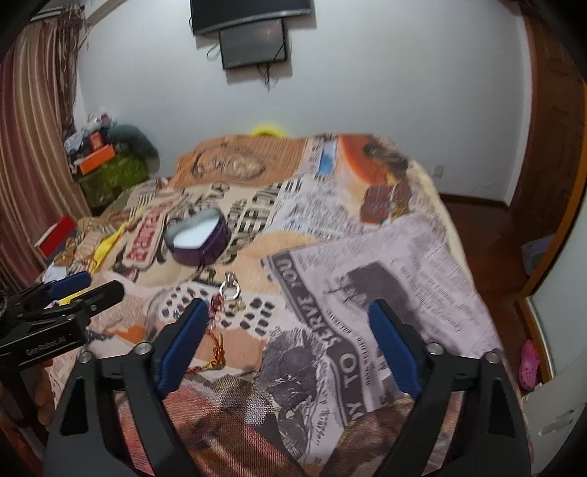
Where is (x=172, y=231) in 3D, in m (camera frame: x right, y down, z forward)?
(-0.181, -0.018, 0.330)

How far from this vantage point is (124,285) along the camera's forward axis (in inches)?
10.75

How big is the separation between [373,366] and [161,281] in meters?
0.28

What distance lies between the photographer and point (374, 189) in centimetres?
53.9

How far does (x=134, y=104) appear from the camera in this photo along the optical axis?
1.22 metres

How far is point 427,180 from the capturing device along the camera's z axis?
548 mm

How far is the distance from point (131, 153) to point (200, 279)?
170.3 centimetres

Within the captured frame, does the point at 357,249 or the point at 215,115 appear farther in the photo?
the point at 215,115

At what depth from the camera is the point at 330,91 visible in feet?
3.73

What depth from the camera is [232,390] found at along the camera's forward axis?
5.23 inches

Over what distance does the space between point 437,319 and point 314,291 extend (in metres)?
0.15

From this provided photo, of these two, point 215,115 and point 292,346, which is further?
point 215,115

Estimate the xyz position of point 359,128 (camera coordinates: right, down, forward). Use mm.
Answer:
(471, -727, 1265)

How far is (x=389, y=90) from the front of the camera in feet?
3.47

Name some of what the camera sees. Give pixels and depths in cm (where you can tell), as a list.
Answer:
- cluttered green-draped stand (110, 172): 117.5 cm
- silver ring (229, 292)
- wall screen (253, 42)
- newsprint bedspread (385, 279): 25.6 cm

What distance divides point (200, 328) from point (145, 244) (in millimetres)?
323

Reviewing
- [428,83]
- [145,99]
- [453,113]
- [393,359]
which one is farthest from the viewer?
[145,99]

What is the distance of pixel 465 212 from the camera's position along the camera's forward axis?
1.36 metres
